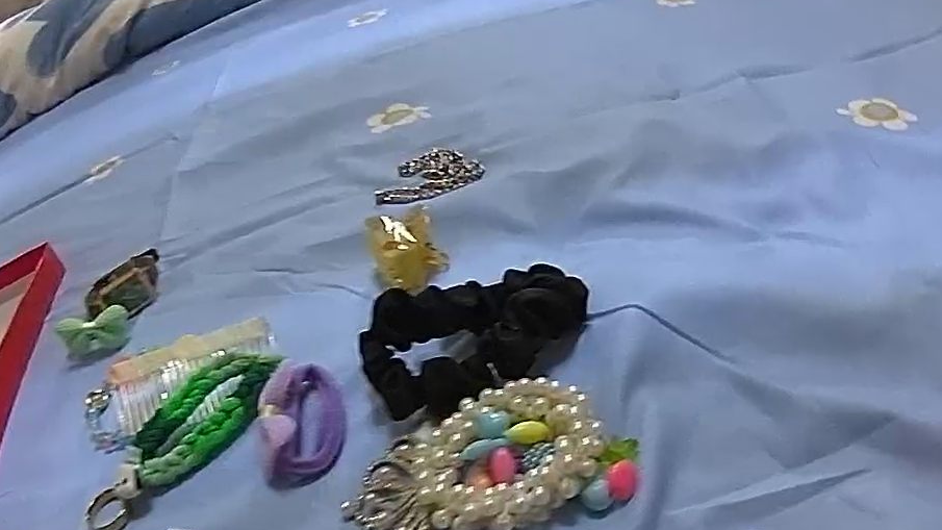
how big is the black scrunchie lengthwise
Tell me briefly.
At full length, the black scrunchie measures close to 8.3 cm.

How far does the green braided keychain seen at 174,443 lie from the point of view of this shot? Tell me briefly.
The distance from the camera to the green braided keychain seen at 174,443 is 25.4 cm.

